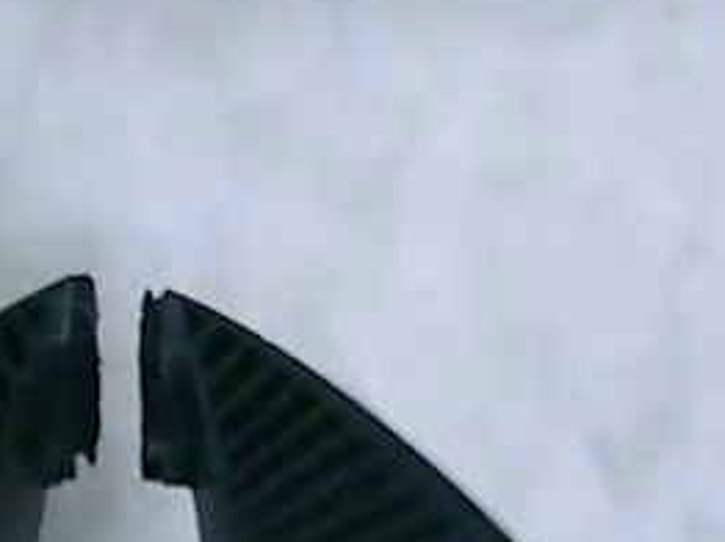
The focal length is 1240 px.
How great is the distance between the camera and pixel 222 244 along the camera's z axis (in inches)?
6.82

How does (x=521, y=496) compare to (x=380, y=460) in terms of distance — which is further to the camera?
(x=521, y=496)

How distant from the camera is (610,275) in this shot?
0.599 feet

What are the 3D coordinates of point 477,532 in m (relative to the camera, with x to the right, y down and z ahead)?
(0.009, 0.020, 0.101)

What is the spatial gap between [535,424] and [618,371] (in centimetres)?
1.4

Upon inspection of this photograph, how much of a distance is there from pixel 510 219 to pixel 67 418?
0.08m

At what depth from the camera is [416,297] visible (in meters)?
0.18

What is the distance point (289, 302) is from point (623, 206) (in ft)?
0.16

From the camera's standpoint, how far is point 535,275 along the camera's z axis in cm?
18.1

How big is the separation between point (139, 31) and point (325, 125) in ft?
0.10

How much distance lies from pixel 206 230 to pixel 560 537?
0.06 metres

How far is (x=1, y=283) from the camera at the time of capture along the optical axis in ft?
0.55

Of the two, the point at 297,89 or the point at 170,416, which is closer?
the point at 170,416

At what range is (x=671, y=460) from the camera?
7.24 inches

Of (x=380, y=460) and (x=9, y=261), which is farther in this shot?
(x=9, y=261)

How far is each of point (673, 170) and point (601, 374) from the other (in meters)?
0.03

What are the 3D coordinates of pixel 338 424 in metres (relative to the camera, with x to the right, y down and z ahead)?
(-0.002, 0.014, 0.114)

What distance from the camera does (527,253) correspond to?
0.593ft

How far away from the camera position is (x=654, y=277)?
18.4 cm

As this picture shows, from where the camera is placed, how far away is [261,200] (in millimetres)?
174

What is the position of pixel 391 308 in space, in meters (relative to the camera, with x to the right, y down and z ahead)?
(0.004, 0.005, 0.177)
